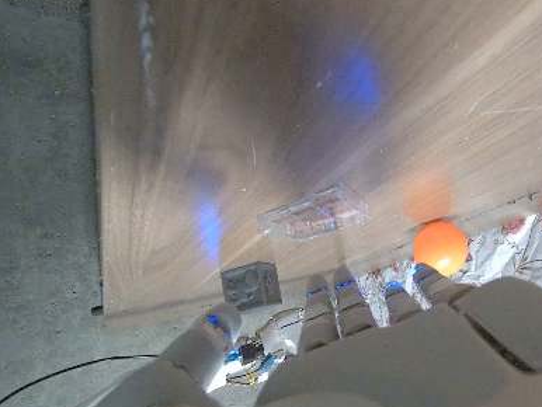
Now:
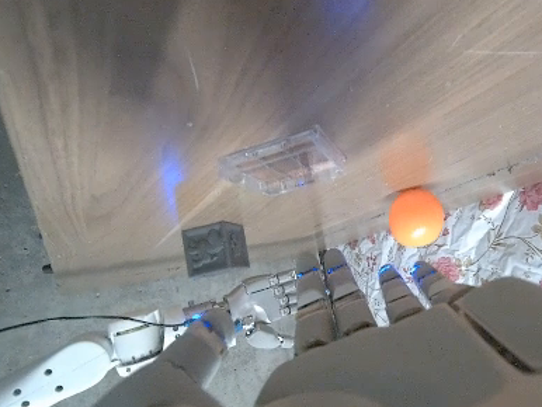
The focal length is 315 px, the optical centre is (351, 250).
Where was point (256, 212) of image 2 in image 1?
[287, 253]
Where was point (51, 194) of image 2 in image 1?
[121, 251]
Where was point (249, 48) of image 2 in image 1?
[299, 132]
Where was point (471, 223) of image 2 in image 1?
[494, 248]
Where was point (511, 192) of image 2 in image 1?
[534, 216]
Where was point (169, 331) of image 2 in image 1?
hidden
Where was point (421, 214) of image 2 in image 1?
[445, 245]
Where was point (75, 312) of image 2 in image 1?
[116, 351]
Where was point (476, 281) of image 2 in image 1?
hidden
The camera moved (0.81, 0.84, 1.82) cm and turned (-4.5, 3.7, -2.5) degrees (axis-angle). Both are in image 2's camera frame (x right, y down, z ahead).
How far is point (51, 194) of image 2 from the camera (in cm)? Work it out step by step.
Match in image 1: (121, 251)
Lens distortion: small
Corrected for the turn = (121, 251) rotated by (4.5, -3.7, 2.5) degrees = (88, 215)
Parallax in x = 88 - 51 = 37 px
Pixels from centre = 88 - 351 = -263 px
Depth = (focal length * move right - pixels from centre * move ahead) / parallax = (315 * 0.81 - (-263) * 1.82) / 37 = (255.15 - (-478.66)) / 37 = 733.81 / 37 = 19.8 cm
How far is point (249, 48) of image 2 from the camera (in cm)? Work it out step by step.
Match in image 1: (299, 132)
Lens distortion: small, but non-square pixels can throw off triangulation
Depth ≈ 11.6 cm
